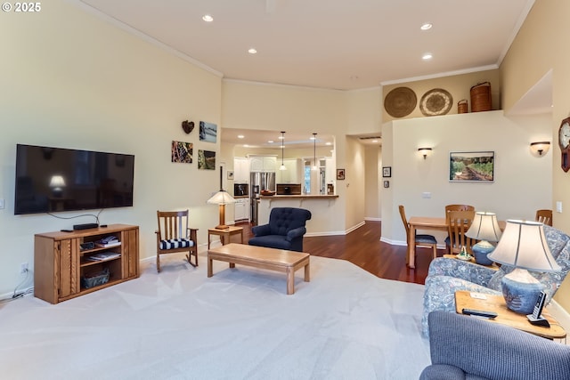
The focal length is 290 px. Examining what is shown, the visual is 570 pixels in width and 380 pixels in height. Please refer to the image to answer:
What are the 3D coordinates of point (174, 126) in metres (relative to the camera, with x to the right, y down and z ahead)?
(-2.01, -1.14, 5.23)

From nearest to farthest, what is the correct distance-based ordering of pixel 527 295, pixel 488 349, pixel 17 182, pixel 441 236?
pixel 488 349
pixel 527 295
pixel 17 182
pixel 441 236

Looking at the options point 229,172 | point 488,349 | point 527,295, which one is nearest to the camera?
point 488,349

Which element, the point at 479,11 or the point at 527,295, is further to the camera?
the point at 479,11

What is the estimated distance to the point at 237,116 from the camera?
21.7 ft

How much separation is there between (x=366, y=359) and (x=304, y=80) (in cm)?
594

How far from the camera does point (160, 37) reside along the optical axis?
475cm

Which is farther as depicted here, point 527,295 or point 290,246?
point 290,246

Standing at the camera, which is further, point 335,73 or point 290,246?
point 335,73

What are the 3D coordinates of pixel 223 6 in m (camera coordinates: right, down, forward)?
(-0.82, -2.48, 3.90)

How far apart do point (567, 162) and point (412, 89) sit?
4.33 meters

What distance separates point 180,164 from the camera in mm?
5391

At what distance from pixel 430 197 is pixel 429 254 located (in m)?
1.26

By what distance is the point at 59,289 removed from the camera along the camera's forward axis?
3.22m

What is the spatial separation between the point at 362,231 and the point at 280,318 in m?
5.57

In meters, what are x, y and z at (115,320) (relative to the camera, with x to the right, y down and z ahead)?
(-1.66, 1.28, 2.83)

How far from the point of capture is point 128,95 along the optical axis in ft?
14.7

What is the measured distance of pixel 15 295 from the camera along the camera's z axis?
131 inches

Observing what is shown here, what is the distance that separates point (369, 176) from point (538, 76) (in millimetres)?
7381

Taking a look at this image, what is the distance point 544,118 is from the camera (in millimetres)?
5145

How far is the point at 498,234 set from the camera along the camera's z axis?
271 cm

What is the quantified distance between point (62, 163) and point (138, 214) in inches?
53.9

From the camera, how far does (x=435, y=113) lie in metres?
6.39
